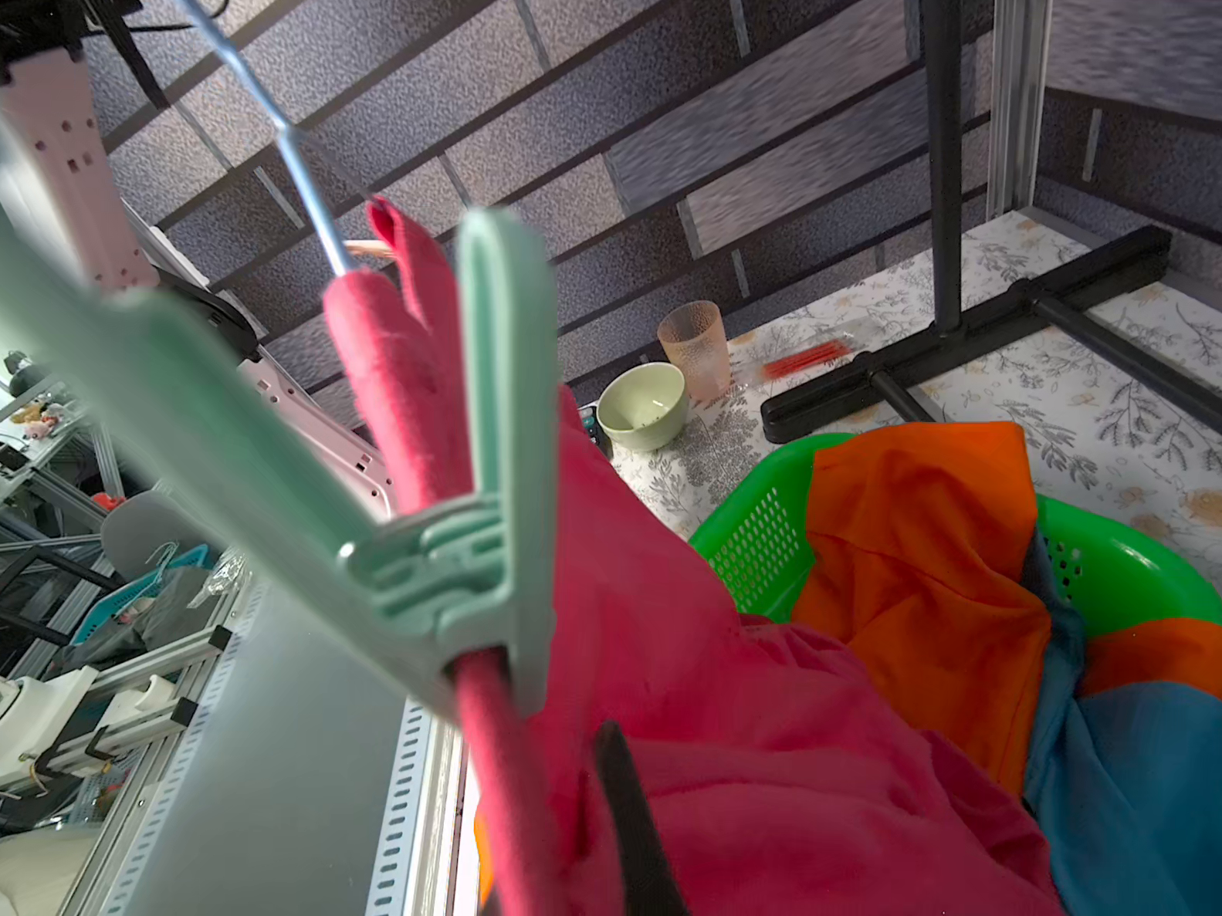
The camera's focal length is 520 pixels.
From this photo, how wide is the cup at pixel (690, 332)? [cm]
About 6.5 cm, judging by the image.
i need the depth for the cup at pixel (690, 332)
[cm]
It's 66.1 cm away.
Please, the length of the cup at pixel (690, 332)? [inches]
I'd guess 4.5 in.
